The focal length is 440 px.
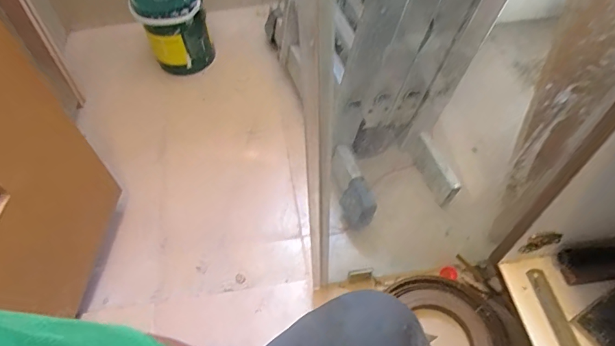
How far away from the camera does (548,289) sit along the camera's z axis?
0.676 metres

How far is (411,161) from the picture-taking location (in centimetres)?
101.7

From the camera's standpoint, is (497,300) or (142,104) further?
(142,104)

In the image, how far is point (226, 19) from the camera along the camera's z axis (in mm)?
1291

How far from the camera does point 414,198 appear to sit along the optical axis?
94.7 cm

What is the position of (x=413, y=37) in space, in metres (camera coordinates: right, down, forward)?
(0.177, -0.227, 0.756)

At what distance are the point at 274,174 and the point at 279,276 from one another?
267 millimetres

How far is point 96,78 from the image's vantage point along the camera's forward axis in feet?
3.839

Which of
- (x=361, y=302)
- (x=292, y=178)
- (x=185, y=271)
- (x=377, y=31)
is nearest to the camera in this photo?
(x=361, y=302)

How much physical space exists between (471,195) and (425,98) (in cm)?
21.9

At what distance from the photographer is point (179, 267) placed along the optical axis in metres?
0.895

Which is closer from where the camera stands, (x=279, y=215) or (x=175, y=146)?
(x=279, y=215)

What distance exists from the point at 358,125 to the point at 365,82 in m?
0.111

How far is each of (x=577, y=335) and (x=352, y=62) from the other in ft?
1.760

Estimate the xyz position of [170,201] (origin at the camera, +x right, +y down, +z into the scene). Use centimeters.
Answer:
(-32.5, 6.8, 101.9)

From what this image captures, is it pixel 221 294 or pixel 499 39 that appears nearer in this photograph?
pixel 221 294

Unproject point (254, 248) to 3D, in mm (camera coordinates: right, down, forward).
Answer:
(-112, 158, 907)

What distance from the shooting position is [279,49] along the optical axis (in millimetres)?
1257

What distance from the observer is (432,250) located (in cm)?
91.1

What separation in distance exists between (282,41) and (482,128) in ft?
1.891

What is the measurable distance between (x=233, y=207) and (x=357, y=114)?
1.156 feet

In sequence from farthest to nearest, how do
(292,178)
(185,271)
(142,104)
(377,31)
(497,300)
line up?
(142,104), (292,178), (185,271), (497,300), (377,31)

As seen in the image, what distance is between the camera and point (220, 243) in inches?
36.22
